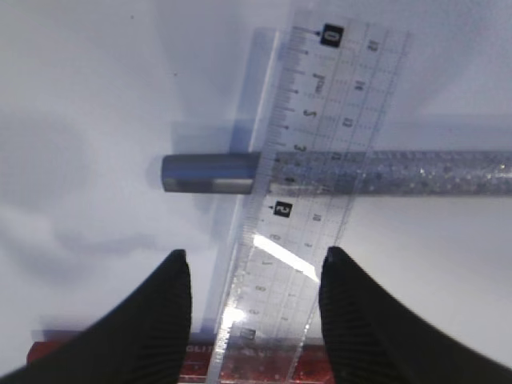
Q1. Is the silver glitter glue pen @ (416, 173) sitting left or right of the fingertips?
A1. right

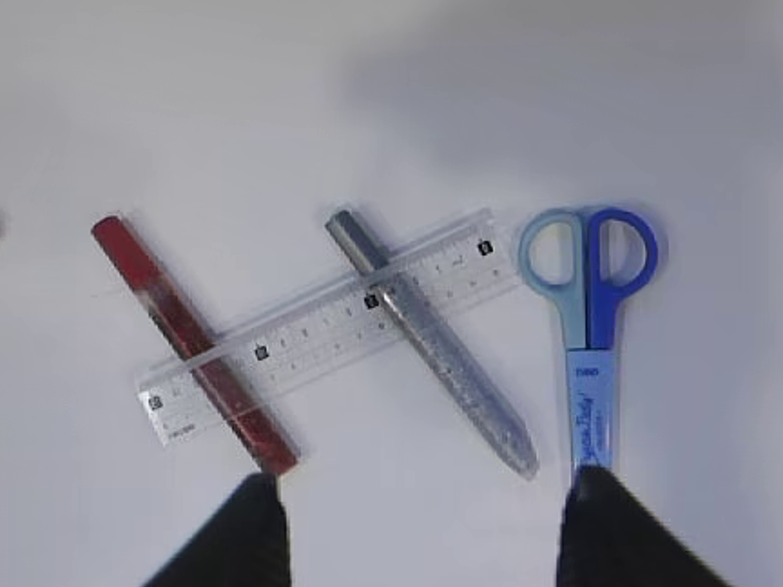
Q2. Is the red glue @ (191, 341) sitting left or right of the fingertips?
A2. left

